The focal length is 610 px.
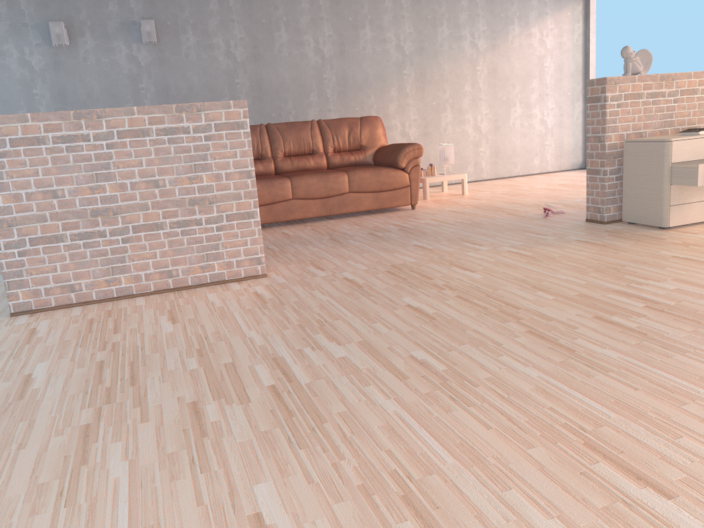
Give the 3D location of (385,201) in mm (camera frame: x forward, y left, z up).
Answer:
(5983, -327, 611)

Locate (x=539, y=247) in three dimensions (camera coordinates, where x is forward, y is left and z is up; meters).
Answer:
(3.96, -1.22, 0.11)

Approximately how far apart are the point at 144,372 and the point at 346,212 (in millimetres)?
3727

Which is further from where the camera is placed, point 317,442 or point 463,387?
point 463,387

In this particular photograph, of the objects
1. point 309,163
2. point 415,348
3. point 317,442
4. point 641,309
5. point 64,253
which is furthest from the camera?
point 309,163

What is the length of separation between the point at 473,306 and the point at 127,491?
175 centimetres

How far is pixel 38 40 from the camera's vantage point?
6256mm

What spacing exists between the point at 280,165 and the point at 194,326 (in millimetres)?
3543

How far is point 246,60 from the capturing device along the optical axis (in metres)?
6.98

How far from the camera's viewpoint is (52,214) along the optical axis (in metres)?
3.29

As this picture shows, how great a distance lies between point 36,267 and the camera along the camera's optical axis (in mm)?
3305

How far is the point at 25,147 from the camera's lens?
125 inches

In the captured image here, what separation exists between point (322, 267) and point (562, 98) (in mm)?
6019

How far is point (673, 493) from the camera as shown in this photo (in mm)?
1362

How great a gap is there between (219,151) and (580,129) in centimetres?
666

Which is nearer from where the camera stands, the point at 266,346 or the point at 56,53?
the point at 266,346

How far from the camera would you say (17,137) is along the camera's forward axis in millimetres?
3164

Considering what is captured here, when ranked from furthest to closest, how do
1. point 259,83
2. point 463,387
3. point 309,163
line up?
point 259,83, point 309,163, point 463,387

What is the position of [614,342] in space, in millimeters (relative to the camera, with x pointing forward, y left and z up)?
(2263, -973, -290)

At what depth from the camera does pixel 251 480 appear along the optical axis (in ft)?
5.07

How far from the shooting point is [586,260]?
3.50 m

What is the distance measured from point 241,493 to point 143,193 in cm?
233

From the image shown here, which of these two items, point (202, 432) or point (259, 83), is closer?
point (202, 432)
